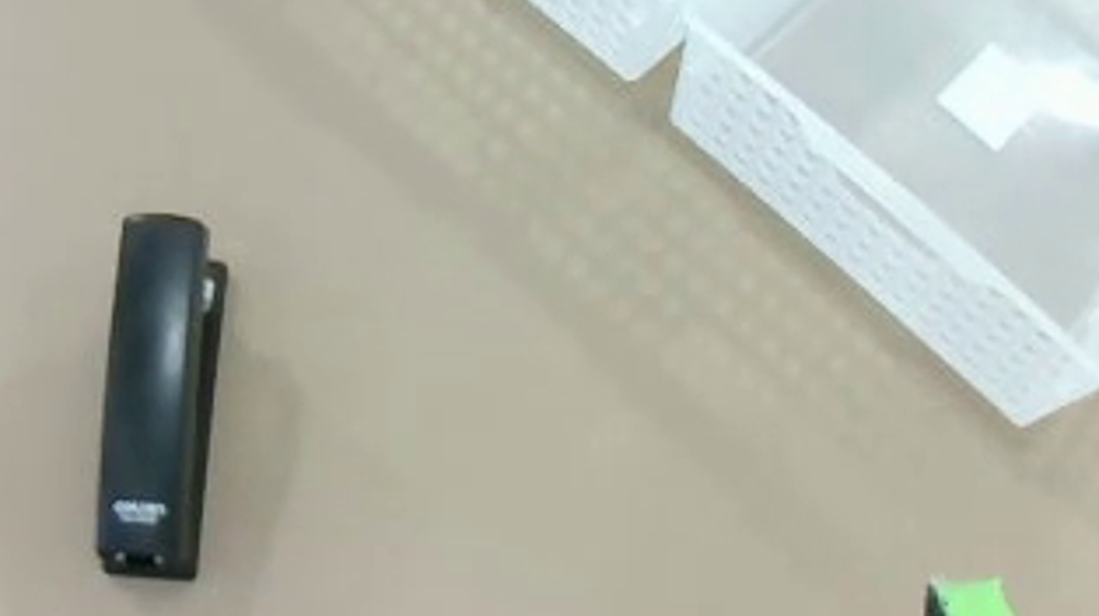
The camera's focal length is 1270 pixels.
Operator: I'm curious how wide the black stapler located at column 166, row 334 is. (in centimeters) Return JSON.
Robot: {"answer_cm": 3.5}
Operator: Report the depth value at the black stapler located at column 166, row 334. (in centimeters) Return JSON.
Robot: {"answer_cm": 40.1}
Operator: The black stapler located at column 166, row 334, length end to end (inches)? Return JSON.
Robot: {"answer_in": 4.7}
